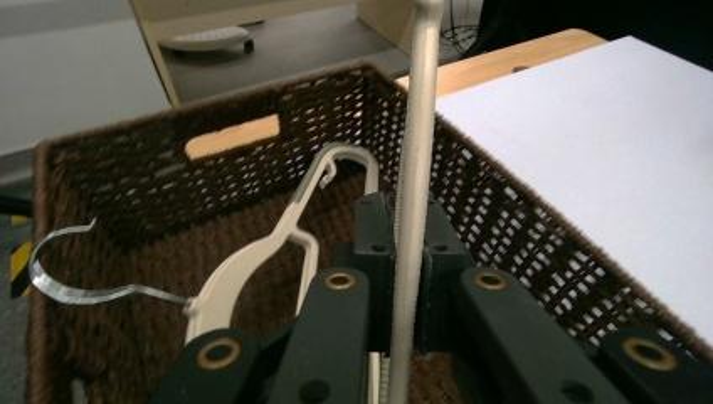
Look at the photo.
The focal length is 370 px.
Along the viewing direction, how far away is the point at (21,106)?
108.4 centimetres or so.

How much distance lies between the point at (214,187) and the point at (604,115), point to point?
That's roughly 51.2 centimetres.

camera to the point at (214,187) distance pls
It's roughly 32.6 centimetres from the lens.

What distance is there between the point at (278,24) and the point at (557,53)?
Straight line: 173.0 centimetres.

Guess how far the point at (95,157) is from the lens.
I'd say 25.6 centimetres.

